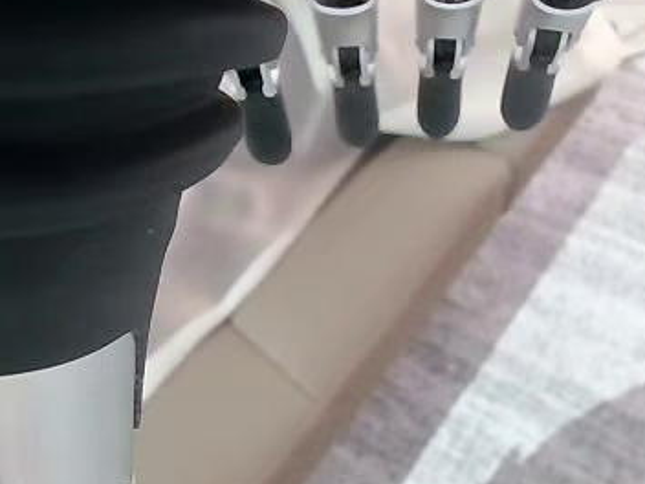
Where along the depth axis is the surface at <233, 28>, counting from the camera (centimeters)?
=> About 6.1cm
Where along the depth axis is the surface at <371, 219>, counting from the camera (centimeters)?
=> About 43.8cm
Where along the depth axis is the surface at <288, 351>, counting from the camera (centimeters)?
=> About 39.3cm
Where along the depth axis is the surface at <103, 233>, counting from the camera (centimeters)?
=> About 6.4cm
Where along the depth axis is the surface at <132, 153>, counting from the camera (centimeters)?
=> About 5.9cm
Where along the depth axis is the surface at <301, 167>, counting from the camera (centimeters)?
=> About 40.0cm
